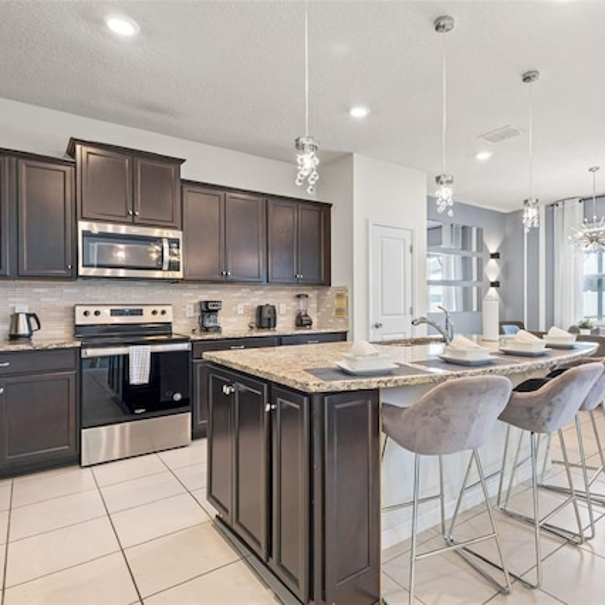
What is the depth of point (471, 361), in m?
2.107
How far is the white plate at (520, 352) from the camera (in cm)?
247.1
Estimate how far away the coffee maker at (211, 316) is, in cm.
427.7
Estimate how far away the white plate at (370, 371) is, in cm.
179.2
